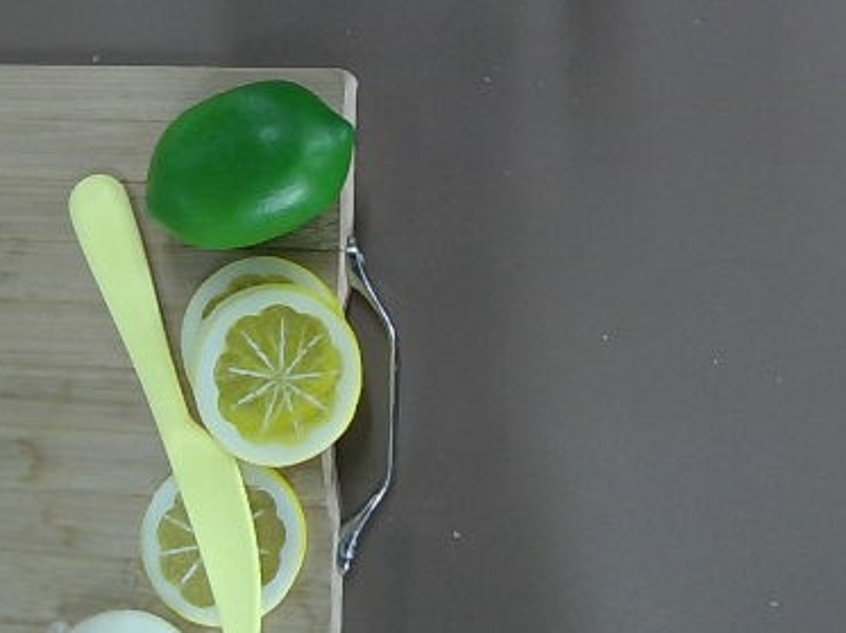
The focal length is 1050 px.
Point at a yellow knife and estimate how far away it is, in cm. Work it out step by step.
Location: (207, 473)
Opposite edges: (93, 175), (260, 631)
Apparent span = sqrt((260 - 93)^2 + (631 - 175)^2) = 486 px
Real span: about 16.8 cm
Distance = focal length * real span / apparent span = 1050 * 16.8 / 486 = 36.3 cm
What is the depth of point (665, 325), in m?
0.372
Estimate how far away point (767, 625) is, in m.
0.362
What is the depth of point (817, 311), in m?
0.367
